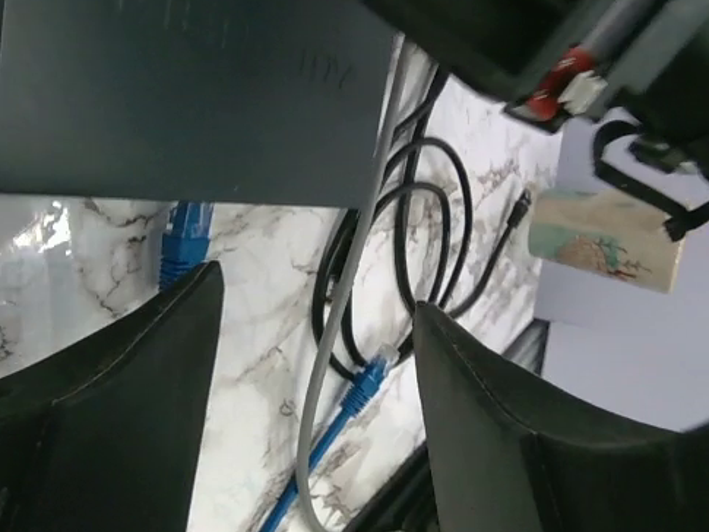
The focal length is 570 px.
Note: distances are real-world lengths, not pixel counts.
The straight-line distance between the spot at pixel <179, 138> and the spot at pixel <500, 224> is 396 millimetres.
For the spot at pixel <708, 374> versus the spot at pixel <94, 294>, closer to the camera is the spot at pixel <94, 294>.
In camera coordinates, the spot at pixel <8, 50> has a depth of 112 millimetres.
